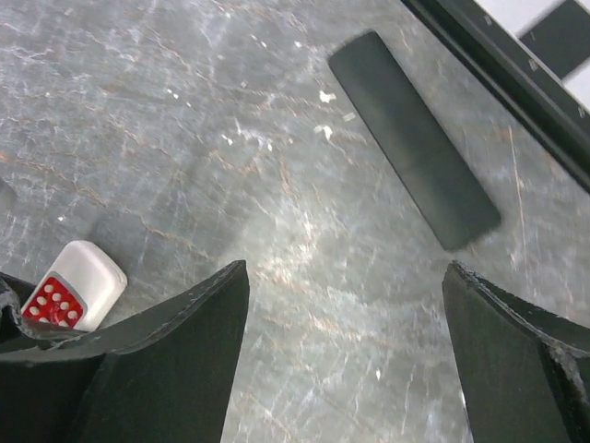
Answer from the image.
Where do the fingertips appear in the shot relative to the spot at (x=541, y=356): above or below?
Above.
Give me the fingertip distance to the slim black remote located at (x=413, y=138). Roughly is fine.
Around 5 inches.
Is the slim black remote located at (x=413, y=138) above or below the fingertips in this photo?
Above.
